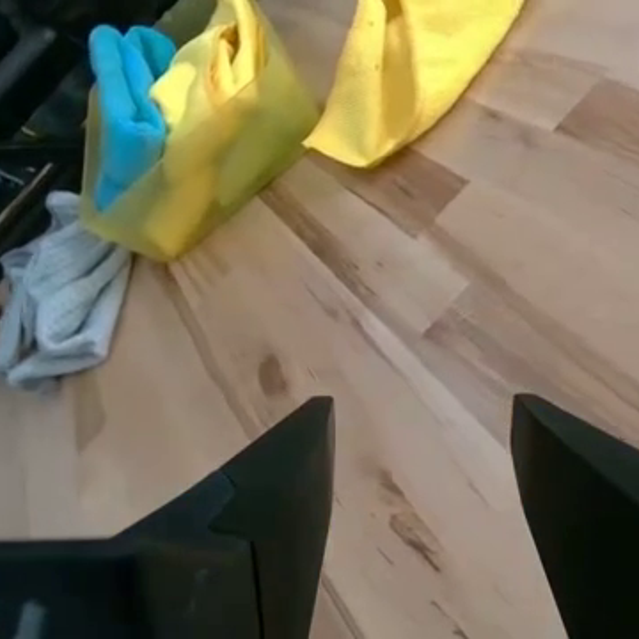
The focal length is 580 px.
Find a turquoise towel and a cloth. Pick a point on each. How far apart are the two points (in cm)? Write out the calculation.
Turquoise towel: pixel (134, 55), depth ≈ 44.0 cm
Cloth: pixel (421, 43), depth ≈ 35.3 cm
Difference across the image ≈ 21.6 cm
Depth difference = 44.0 - 35.3 = 8.7 cm
Straight-line distance = sqrt(difference across the image^2 + depth difference^2) = sqrt(21.6^2 + 8.7^2) = 23.3 cm
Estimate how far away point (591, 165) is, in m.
0.28
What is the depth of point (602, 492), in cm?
7.2
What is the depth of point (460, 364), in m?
0.26
